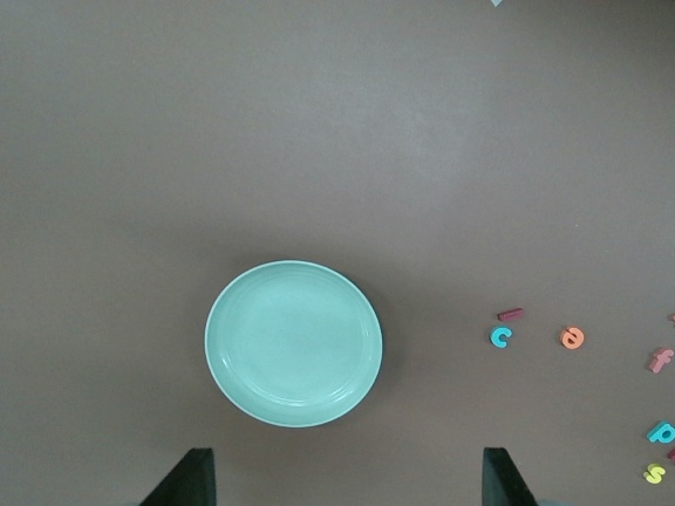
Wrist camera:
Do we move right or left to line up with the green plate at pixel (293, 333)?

Left.

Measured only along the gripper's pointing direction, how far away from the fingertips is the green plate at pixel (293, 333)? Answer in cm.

36 cm.

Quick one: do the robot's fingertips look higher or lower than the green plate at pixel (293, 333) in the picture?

Lower.

